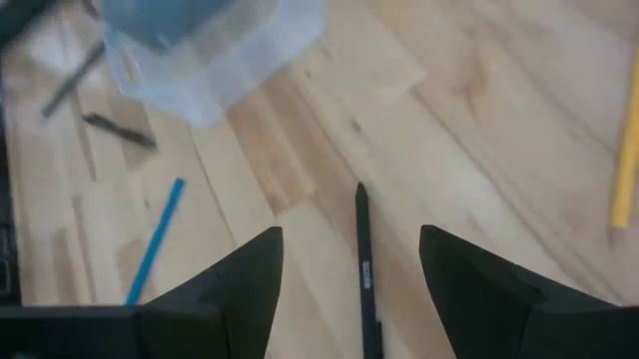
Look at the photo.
> State the lateral offset of the black pen at (371,325) with respect to the gripper tips. Answer in a sentence.
To be in line with the black pen at (371,325), the fingertips should slide 2.6 cm right.
> Which way must you shift to be aligned with the yellow pencil: left or right? Answer in a sentence.
To reach the yellow pencil, the hand has to go right.
> Estimate the distance from the camera to the yellow pencil. Answer in a sentence.
Looking through the camera, the yellow pencil is about 19.9 cm away.
